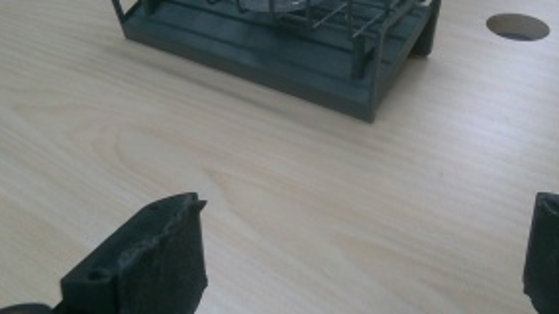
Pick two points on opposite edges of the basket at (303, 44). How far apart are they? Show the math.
Real size ≈ 24.1 cm
Edge pixels: (126, 36), (432, 36)
Size in pixels = 432 - 126 = 306 px
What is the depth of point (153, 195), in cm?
22.7
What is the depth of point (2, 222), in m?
0.217
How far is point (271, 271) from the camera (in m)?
0.193
